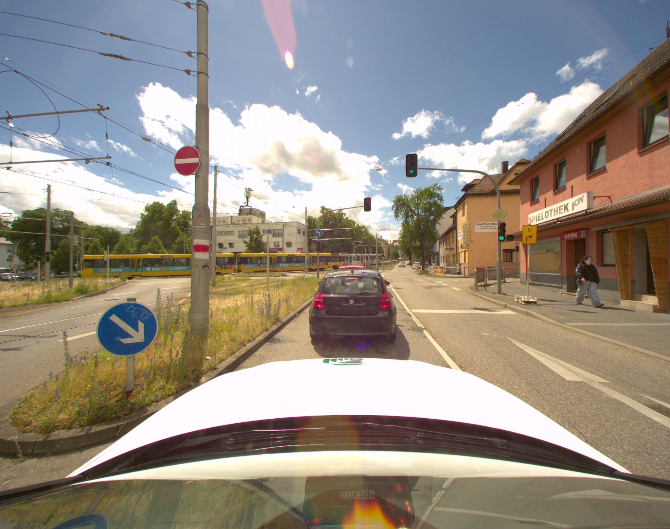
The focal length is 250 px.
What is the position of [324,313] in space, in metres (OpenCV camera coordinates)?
(-0.27, 0.92, 4.57)

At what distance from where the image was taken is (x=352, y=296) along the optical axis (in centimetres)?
462

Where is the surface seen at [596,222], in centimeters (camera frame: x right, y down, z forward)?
(919, -143, 896)

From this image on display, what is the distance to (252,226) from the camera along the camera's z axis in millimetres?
72560

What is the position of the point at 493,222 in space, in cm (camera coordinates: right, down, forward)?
(1585, -413, 2577)

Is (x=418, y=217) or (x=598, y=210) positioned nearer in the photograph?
(x=598, y=210)

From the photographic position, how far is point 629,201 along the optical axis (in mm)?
7439

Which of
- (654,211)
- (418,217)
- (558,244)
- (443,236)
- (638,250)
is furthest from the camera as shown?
(443,236)

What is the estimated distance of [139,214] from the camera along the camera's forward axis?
65868 millimetres

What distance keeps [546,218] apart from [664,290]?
16.5ft

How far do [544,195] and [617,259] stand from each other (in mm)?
5861

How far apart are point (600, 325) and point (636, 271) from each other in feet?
13.5

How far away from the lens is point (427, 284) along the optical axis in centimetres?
1761

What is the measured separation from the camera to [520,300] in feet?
28.1

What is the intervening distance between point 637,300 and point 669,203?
3386 millimetres

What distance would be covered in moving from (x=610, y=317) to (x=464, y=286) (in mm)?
9462

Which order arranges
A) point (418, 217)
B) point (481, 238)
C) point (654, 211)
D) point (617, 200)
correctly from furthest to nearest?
point (418, 217)
point (481, 238)
point (617, 200)
point (654, 211)

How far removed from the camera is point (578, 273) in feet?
26.9

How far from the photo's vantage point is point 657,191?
22.7 feet

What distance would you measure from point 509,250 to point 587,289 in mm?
19878

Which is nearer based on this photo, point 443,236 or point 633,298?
point 633,298

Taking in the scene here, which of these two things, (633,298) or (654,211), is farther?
(633,298)

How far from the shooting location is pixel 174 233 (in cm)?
6731
